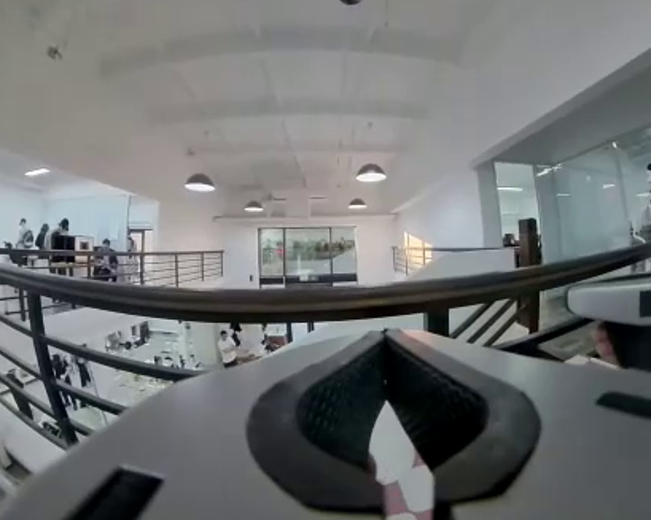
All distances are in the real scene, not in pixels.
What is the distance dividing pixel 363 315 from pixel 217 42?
146.89 inches

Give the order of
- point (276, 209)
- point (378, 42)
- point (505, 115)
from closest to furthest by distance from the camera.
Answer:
1. point (505, 115)
2. point (378, 42)
3. point (276, 209)

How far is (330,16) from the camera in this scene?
6.337ft

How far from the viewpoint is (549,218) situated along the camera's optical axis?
286.5 centimetres

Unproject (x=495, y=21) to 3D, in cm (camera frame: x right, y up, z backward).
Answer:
(171.9, 251.8, -134.6)

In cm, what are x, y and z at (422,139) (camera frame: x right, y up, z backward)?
(181.0, 229.4, -393.2)

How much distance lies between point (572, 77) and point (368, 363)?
2310 millimetres

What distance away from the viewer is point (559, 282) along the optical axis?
0.536 metres

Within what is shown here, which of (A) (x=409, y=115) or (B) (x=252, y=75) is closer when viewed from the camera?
(B) (x=252, y=75)

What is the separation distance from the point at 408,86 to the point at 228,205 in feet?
17.437

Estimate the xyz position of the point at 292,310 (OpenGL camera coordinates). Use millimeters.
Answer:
(-77, -117, -571)

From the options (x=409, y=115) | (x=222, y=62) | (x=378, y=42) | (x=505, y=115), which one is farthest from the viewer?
(x=409, y=115)

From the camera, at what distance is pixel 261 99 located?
357.9 centimetres

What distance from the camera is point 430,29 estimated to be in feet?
6.230

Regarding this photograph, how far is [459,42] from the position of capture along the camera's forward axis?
6.524 ft

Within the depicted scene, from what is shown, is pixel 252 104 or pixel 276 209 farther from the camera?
pixel 276 209

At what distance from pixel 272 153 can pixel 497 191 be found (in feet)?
15.655

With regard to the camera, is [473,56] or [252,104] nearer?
[473,56]

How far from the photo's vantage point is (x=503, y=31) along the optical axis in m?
1.299

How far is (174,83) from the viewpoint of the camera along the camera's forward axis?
2.984 metres

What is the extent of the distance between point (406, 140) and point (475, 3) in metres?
3.193

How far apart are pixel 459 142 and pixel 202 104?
14.359 feet

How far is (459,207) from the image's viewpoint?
340.6cm
